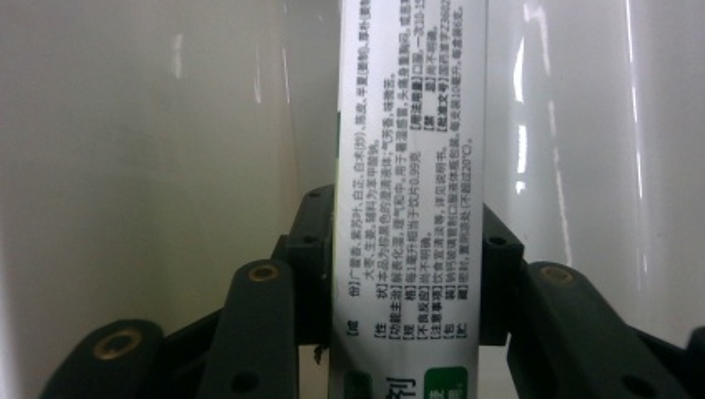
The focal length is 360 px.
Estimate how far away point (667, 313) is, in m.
0.159
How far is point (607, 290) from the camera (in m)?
0.161
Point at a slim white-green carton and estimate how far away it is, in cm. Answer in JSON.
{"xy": [413, 45], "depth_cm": 7.2}
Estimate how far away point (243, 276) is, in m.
0.073
